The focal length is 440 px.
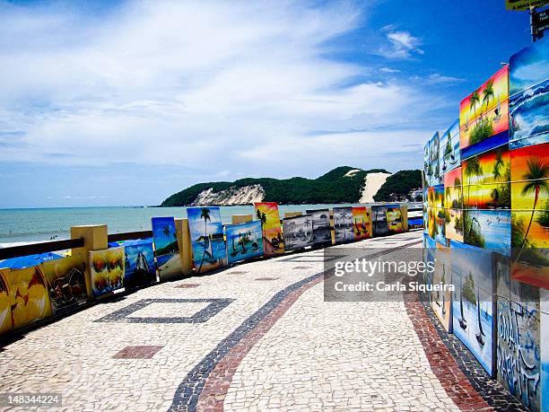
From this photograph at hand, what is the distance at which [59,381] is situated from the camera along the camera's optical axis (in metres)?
4.91

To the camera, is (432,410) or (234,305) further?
(234,305)

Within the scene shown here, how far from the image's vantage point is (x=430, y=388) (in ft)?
14.8

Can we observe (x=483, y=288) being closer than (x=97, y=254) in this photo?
Yes

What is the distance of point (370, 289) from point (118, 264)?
219 inches

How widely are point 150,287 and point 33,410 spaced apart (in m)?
6.50

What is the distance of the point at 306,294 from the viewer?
9.16 m

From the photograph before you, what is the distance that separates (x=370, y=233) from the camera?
22656 millimetres

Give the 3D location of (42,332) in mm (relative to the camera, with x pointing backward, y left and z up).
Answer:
(-6883, 3615, -1972)

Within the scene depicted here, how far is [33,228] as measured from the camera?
217 feet

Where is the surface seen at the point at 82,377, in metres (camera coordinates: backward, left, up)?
(-5.00, 2.18, -1.94)

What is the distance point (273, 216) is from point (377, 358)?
11.7 metres

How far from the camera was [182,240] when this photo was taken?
1241cm

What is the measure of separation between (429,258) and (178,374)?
514 cm

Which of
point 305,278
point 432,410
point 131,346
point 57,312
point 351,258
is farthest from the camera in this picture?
point 351,258

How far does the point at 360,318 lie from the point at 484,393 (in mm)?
3002

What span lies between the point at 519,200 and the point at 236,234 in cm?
1164

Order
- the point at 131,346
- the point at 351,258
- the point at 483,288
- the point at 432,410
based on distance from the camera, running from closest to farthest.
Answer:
the point at 432,410 < the point at 483,288 < the point at 131,346 < the point at 351,258

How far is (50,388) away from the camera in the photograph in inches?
186

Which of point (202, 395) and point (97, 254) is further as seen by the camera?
point (97, 254)

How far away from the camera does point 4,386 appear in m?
4.76

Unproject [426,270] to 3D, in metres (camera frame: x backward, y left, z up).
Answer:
(-8.57, -2.95, -1.25)

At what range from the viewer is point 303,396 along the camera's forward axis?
4363 mm
